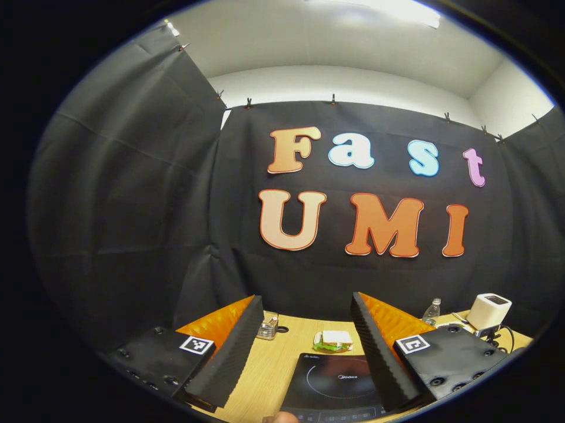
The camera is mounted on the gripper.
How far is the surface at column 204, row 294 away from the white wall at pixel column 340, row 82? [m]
1.762 m
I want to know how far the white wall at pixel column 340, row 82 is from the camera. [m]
1.009 m
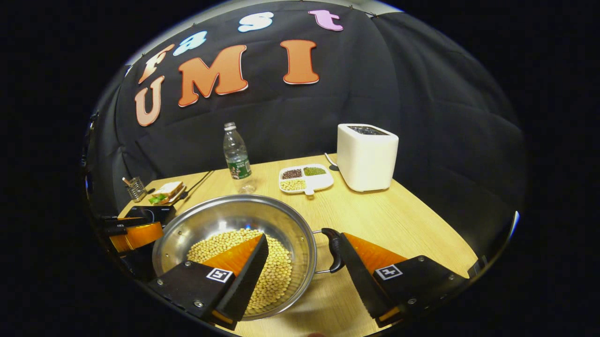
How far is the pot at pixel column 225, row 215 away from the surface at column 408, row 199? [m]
0.416 m
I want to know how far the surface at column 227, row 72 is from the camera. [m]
0.448 m
